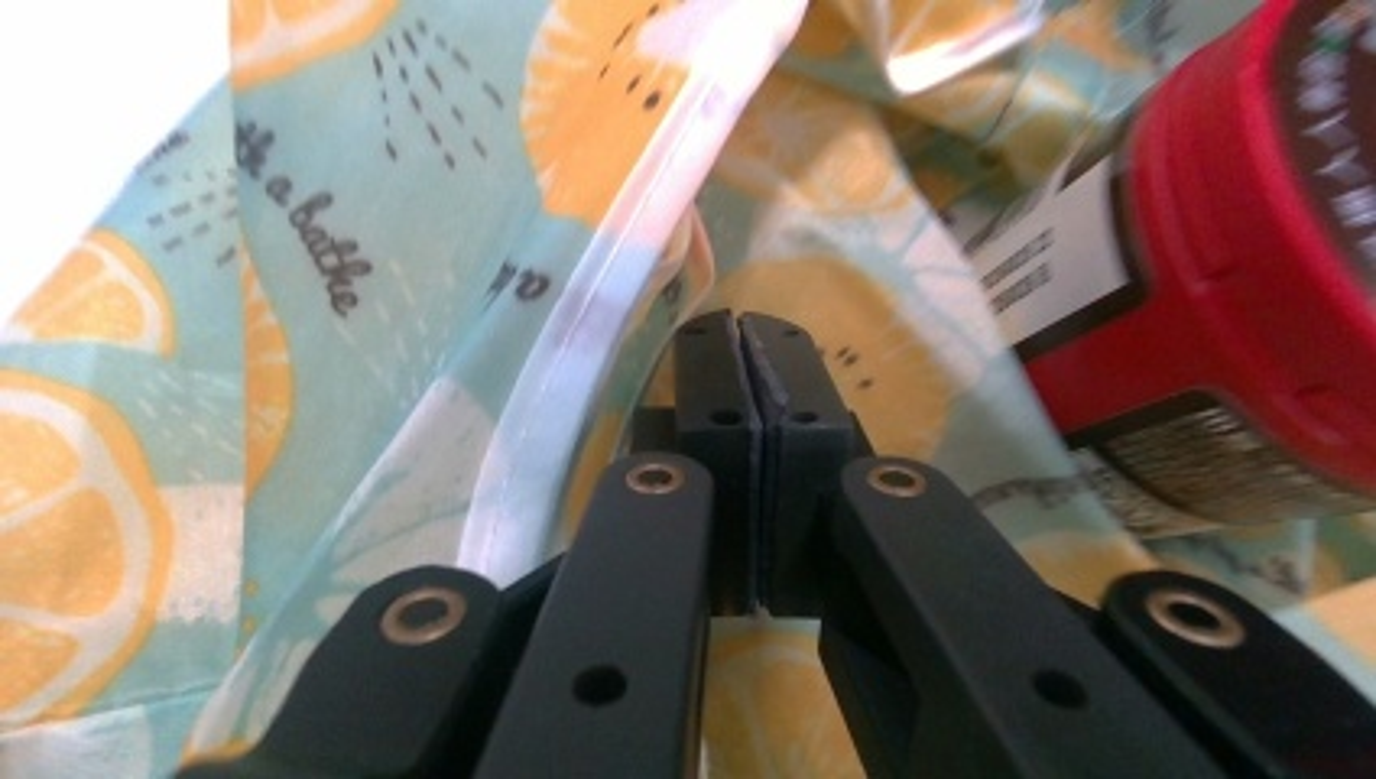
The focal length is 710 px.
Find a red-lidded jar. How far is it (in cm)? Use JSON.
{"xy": [1182, 271], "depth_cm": 8.0}
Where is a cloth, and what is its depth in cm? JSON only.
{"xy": [332, 348], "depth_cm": 8.0}
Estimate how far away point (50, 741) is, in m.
0.072
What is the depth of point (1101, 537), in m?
0.099
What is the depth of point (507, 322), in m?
0.064
